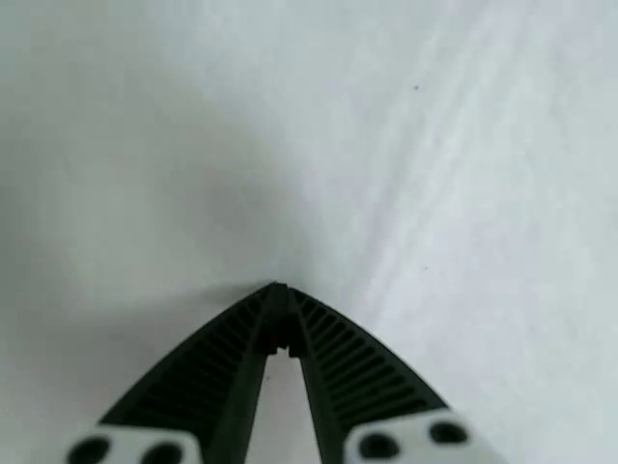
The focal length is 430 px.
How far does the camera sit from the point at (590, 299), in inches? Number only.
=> 4.7
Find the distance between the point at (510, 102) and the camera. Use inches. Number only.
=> 4.2
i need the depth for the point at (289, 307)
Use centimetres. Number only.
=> 11.5
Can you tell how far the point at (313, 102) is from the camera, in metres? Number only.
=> 0.109
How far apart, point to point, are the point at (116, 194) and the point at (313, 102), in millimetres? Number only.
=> 59
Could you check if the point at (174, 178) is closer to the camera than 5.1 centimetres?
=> No.
